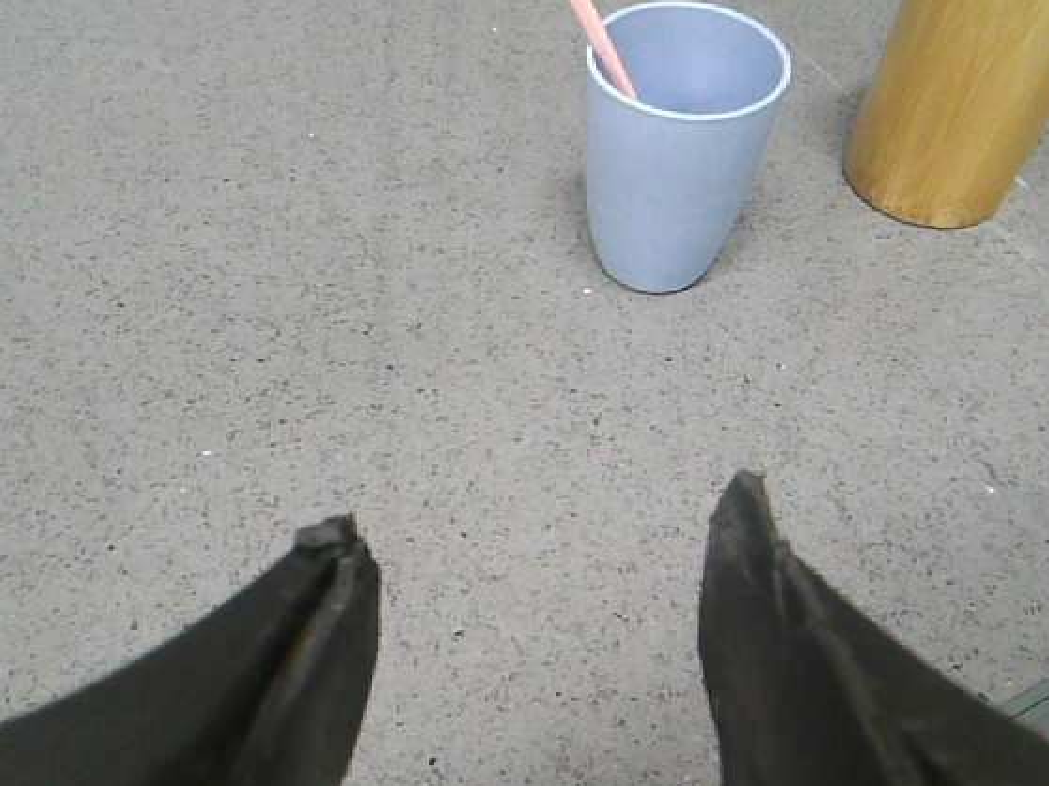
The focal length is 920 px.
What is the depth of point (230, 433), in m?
0.363
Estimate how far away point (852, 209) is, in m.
0.463
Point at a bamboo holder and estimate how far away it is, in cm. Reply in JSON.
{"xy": [989, 44], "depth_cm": 38.3}
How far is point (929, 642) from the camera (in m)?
0.322
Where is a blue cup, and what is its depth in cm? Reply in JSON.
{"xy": [672, 157], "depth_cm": 34.4}
